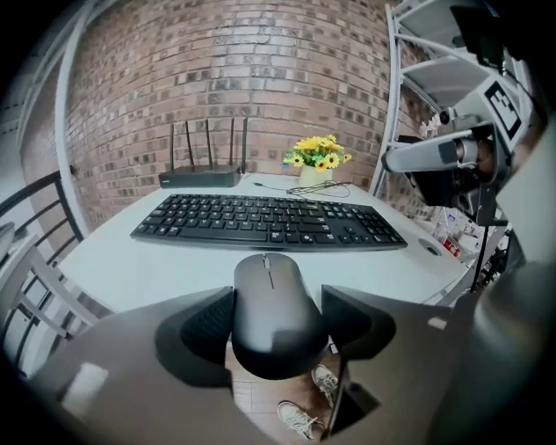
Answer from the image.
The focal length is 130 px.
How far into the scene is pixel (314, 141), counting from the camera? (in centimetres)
roughly 33.8cm
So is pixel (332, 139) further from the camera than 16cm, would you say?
yes
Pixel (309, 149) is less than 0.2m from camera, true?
no
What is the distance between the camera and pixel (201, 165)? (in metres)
roughly 0.444m
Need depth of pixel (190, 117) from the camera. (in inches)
roughly 16.7in
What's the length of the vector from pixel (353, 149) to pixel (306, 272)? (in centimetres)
roughly 67.3cm
